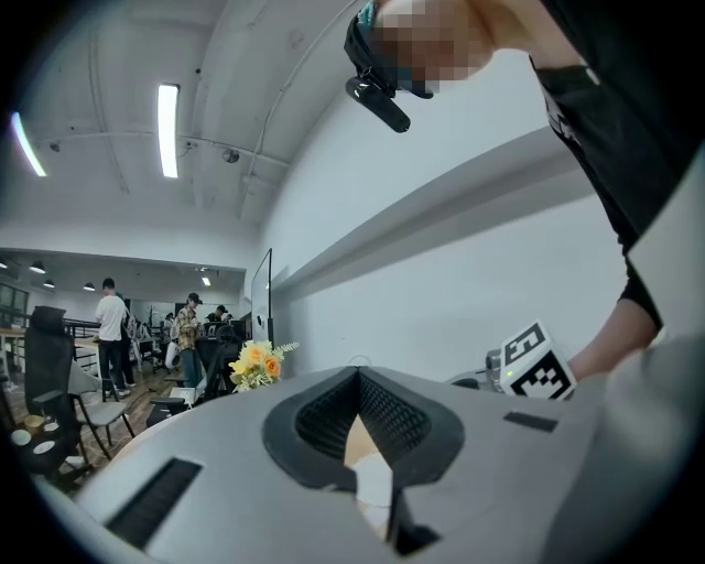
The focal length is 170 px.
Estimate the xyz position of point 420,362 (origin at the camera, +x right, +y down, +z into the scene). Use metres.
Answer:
(0.263, 0.314, 0.601)

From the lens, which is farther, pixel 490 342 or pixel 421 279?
pixel 421 279

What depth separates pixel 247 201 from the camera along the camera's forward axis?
7.375 ft

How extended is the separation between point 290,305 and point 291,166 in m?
1.61

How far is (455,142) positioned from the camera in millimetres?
362

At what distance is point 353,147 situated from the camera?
758 mm

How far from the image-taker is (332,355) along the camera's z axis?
106.6 cm

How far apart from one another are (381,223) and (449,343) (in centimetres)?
53.1

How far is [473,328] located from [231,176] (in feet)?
10.21

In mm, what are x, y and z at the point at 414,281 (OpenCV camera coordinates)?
(242, -11, 642)

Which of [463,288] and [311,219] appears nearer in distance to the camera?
[463,288]

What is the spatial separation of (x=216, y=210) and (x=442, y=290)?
3.68m

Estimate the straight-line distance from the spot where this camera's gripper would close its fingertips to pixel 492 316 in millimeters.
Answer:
524

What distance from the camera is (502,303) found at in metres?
0.40

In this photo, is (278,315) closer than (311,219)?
No

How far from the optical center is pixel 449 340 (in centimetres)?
52.1

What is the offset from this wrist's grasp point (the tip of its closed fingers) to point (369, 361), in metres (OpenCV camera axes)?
(0.048, 0.232, 0.466)

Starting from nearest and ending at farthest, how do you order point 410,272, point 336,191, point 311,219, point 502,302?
point 502,302, point 410,272, point 336,191, point 311,219

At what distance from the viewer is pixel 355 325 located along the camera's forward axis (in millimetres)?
902

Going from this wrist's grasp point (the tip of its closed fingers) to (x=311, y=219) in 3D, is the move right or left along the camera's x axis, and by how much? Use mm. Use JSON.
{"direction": "left", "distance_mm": 296}

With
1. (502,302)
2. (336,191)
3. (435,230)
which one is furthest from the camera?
(336,191)

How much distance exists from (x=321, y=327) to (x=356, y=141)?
1.21 m

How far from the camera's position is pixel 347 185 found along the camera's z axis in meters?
0.76

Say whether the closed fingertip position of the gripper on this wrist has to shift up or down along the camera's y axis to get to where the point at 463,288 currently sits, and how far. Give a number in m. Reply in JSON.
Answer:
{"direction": "up", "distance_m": 0.041}

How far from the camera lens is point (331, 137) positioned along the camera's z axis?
0.97 m

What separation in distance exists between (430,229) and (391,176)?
0.25 metres

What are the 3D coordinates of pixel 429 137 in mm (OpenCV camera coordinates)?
(256, -504, 429)
